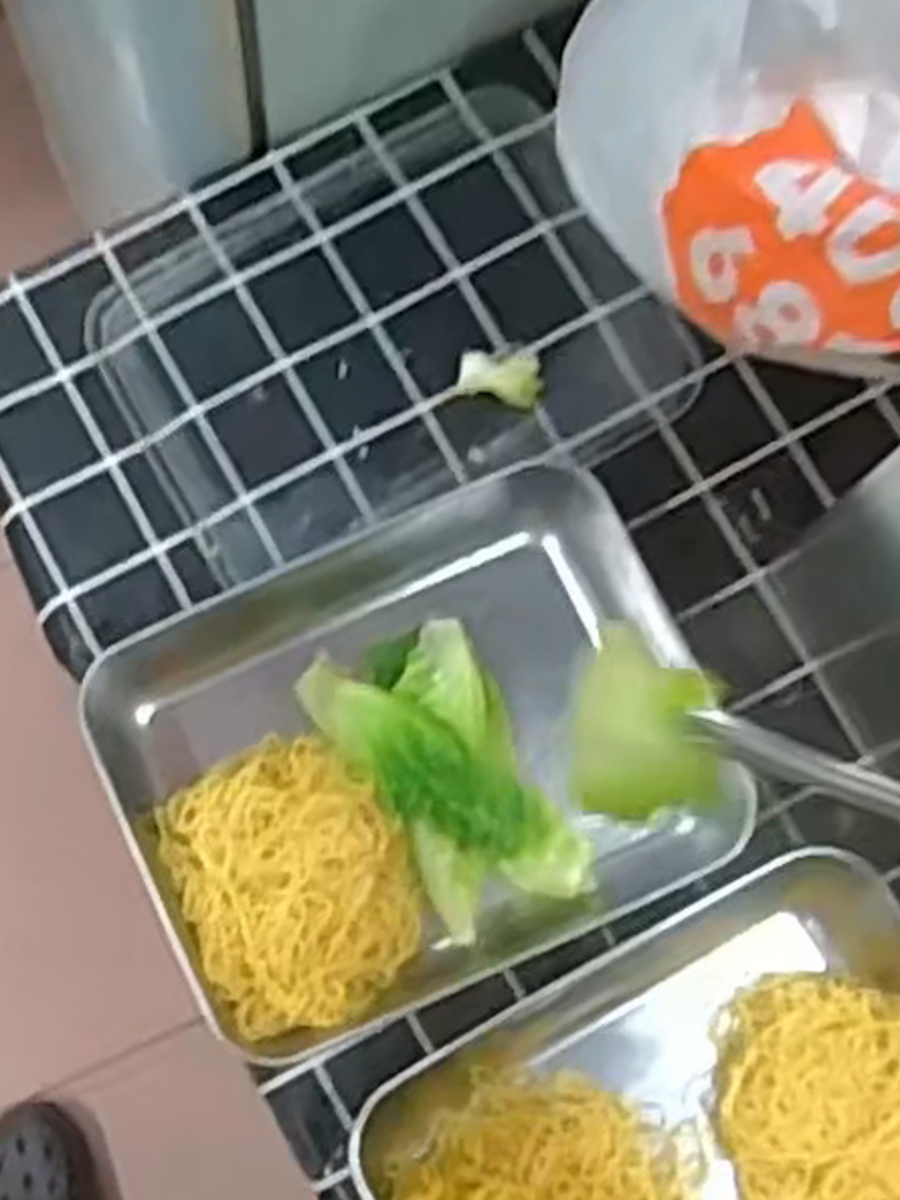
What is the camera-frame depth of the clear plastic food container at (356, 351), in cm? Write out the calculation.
Edge pixels: (154, 472), (600, 238)
Actual size across the line of sight ~ 24.6 cm
Size in the image = sqrt((600 - 154)**2 + (472 - 238)**2) = 504 px
Focal length ~ 1380 px
Depth = focal length * actual size / size in the image = 1380 * 24.6 / 504 = 67.4 cm
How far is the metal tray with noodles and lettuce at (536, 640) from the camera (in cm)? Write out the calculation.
Edge pixels: (147, 893), (686, 643)
Actual size across the line of sight ~ 27.0 cm
Size in the image = sqrt((686 - 147)**2 + (893 - 643)**2) = 594 px
Depth = focal length * actual size / size in the image = 1380 * 27.0 / 594 = 62.7 cm
